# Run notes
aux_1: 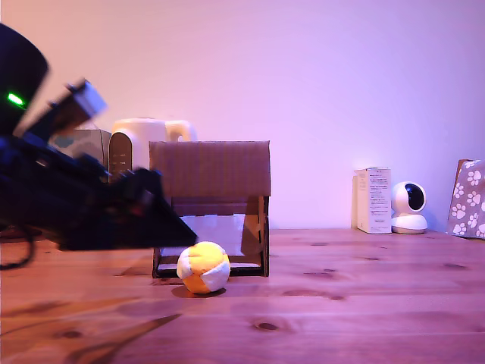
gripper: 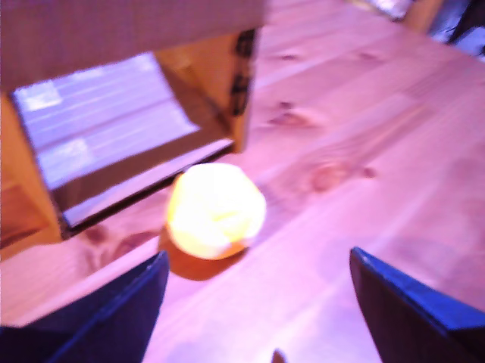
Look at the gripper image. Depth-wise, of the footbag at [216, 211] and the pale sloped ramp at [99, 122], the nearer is the footbag.
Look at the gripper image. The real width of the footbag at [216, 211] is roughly 5.5 cm.
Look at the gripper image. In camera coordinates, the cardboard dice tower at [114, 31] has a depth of 15.6 cm.
